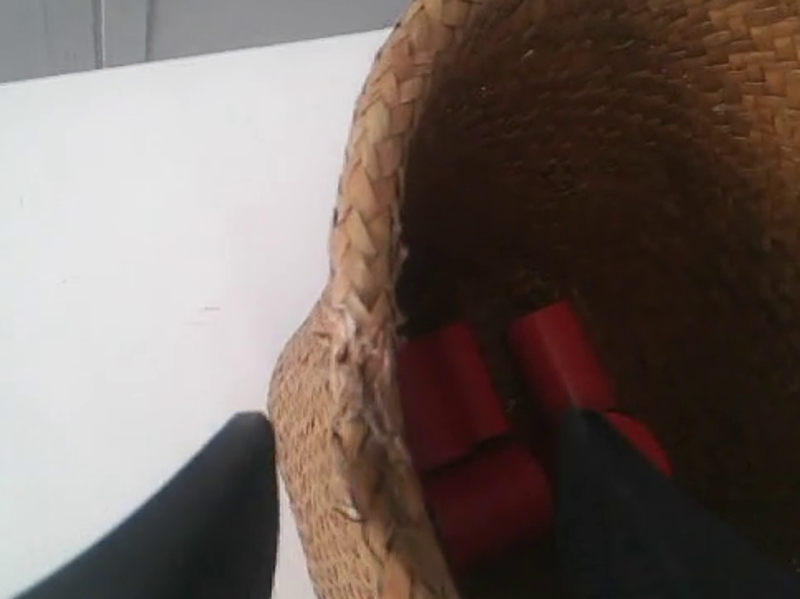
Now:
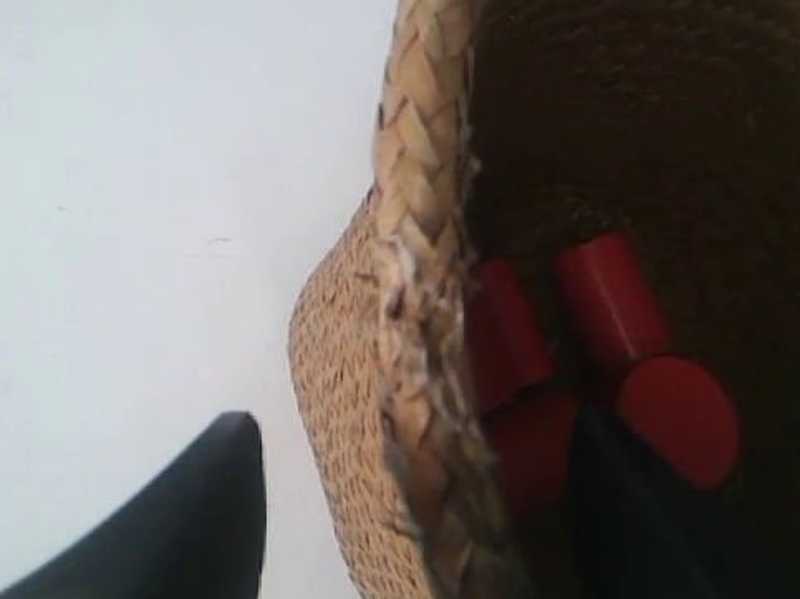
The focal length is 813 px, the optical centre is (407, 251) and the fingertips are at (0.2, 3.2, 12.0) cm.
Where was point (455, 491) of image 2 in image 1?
[383, 487]
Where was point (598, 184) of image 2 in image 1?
[546, 259]
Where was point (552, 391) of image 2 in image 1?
[511, 443]
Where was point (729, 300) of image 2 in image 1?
[663, 361]
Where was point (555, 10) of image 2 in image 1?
[491, 119]
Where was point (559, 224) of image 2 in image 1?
[513, 295]
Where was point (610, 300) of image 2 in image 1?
[558, 361]
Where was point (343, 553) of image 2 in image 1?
[316, 591]
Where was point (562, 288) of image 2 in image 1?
[517, 352]
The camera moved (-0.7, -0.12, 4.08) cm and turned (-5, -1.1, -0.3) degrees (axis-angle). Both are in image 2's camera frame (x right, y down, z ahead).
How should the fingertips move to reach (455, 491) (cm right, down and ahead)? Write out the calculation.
In image 1: (383, 487)
Lens distortion: small
With the camera's turn undone = (383, 487) rotated by (5, 1.1, 0.3) degrees = (398, 412)
Parallax in y = 412 - 491 = -79 px
Pixels from centre = 412 - 251 = 161 px
Depth = (focal length · move down - pixels from centre · move ahead) / parallax = (813 · (-0.12) - 161 · 4.08) / (-79) = (-97.56 - 656.88) / (-79) = -754.44 / (-79) = 9.5 cm
Right of the camera = (x - centre x) · depth / focal length = (455 - 407) · 9.5 / 813 = 0.6 cm
Down from the camera = (y - centre y) · depth / focal length = (491 - 251) · 9.5 / 813 = 2.8 cm
Offset = (right, down, depth) - fingertips = (0.6, 2.8, 9.5) - (0.2, 3.2, 12.0) = (0.4, -0.4, -2.5) cm
Between the fingers? maybe
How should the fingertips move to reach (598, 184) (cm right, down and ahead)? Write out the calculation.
In image 1: (546, 259)
Lens distortion: small
With the camera's turn undone = (546, 259) rotated by (5, 1.1, 0.3) degrees = (563, 189)
Parallax in x = 563 - 598 = -35 px
Pixels from centre = 563 - 407 = 156 px
Depth = (focal length · move right - pixels from centre · move ahead) / parallax = (813 · (-0.7) - 156 · 4.08) / (-35) = (-569.1 - 636.48) / (-35) = -1205.58 / (-35) = 34.4 cm
Right of the camera = (x - centre x) · depth / focal length = (598 - 407) · 34.4 / 813 = 8.1 cm
Down from the camera = (y - centre y) · depth / focal length = (184 - 251) · 34.4 / 813 = -2.8 cm
Offset = (right, down, depth) - fingertips = (8.1, -2.8, 34.4) - (0.2, 3.2, 12.0) = (7.9, -6.0, 22.4) cm
Between the fingers? no
